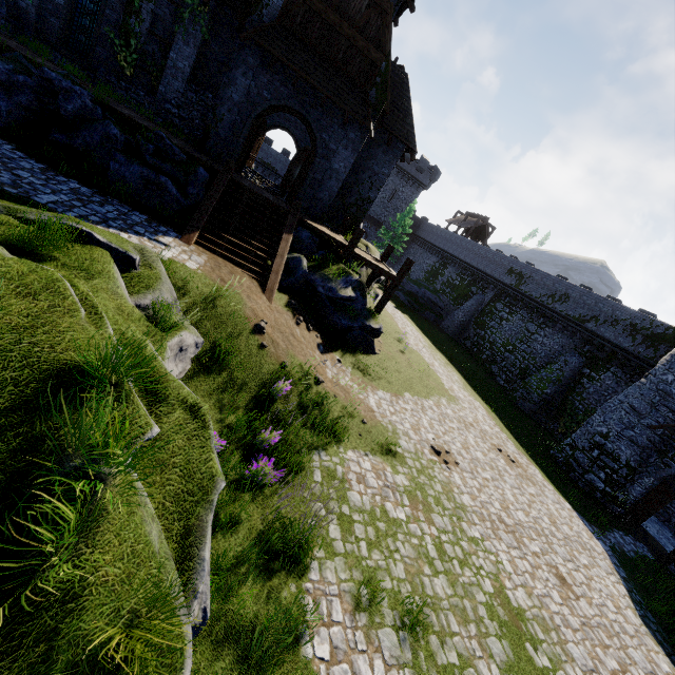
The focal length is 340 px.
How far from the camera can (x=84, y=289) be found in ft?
15.9

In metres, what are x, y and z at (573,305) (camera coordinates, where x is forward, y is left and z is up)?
(27.56, -19.25, 2.63)

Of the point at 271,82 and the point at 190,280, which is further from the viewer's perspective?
the point at 271,82

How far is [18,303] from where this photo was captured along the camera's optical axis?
4.04 m

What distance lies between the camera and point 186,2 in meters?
14.8

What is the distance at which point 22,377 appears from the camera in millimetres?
3533

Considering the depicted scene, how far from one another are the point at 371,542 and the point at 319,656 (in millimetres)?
2538

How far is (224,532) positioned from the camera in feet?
19.1

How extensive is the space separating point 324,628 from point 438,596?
301 centimetres

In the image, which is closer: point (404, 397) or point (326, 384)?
point (326, 384)

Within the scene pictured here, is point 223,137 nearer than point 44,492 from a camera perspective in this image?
No

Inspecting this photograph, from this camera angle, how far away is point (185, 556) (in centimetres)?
418

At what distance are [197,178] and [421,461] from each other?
12742 mm

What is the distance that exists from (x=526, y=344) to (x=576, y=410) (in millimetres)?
7474

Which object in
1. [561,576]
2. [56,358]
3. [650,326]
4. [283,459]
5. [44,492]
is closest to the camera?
[44,492]

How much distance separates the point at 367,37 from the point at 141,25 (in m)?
10.0

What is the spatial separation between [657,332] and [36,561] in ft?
98.8

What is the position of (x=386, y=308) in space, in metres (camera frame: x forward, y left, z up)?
(30.05, -4.37, 2.58)

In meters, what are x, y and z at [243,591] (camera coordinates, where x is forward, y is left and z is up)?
(5.22, 1.46, -3.93)

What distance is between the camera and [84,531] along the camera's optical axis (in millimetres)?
3205

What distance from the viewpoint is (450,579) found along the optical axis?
7.69 meters

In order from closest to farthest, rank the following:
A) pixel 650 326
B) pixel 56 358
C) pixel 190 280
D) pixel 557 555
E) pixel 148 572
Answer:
pixel 148 572 → pixel 56 358 → pixel 190 280 → pixel 557 555 → pixel 650 326

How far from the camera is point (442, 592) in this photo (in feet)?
23.8
